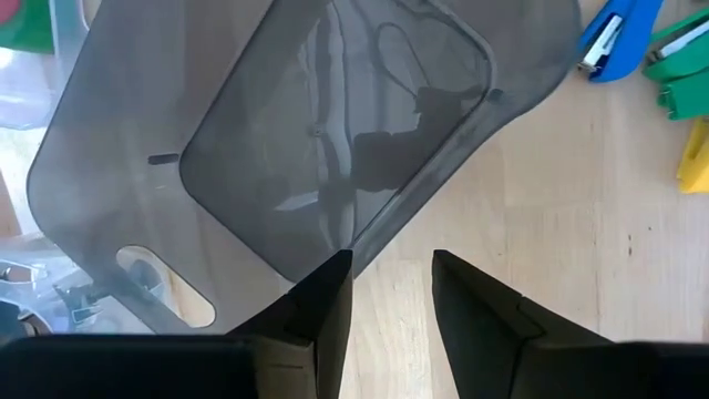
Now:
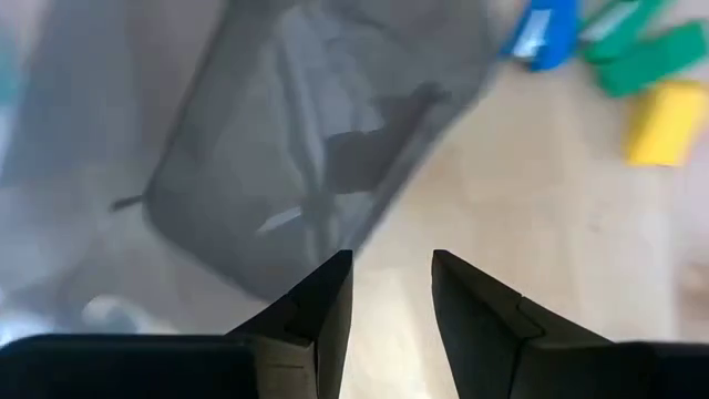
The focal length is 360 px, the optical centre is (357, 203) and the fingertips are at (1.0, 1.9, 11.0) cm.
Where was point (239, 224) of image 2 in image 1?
[260, 200]
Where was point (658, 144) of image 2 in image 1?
out of view
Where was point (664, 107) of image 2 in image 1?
out of view
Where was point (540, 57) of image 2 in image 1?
[600, 66]
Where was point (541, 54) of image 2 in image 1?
[601, 64]
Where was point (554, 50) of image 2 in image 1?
[620, 61]
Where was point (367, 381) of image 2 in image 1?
[378, 378]
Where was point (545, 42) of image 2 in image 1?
[606, 51]
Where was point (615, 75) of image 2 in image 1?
[678, 96]
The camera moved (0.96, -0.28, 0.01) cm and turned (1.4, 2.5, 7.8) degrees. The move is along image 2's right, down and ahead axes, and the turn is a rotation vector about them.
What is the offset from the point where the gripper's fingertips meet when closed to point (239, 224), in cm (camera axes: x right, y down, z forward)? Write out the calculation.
Match in image 1: (260, 200)
Lens distortion: small
With the camera's turn undone = (260, 200) rotated by (-1.4, -2.5, -7.8) degrees = (244, 223)
Disparity in x = 244 - 239 = 5 px, too small to triangulate
Depth by eye ~ 22.0 cm
Right of the camera = (x - centre x) * depth / focal length = (239 - 357) * 22.0 / 360 = -7.2 cm
Down from the camera = (y - centre y) * depth / focal length = (224 - 203) * 22.0 / 360 = 1.3 cm
From the fingertips = (right, down, depth) - fingertips = (-7.2, 1.3, 22.0) - (1.0, 1.9, 11.0) = (-8.2, -0.6, 11.0) cm
Would closing now pinch that exact spot? no
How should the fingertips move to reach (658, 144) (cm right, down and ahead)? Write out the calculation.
Match in image 1: out of view, so can't triangulate
Depth by eye ~ 16.2 cm
Right of the camera ~ 13.7 cm
Down from the camera ~ -2.7 cm
From the fingertips = (right, down, depth) - fingertips = (13.7, -2.7, 16.2) - (1.0, 1.9, 11.0) = (12.7, -4.6, 5.2) cm
Would closing now pinch that exact spot? no
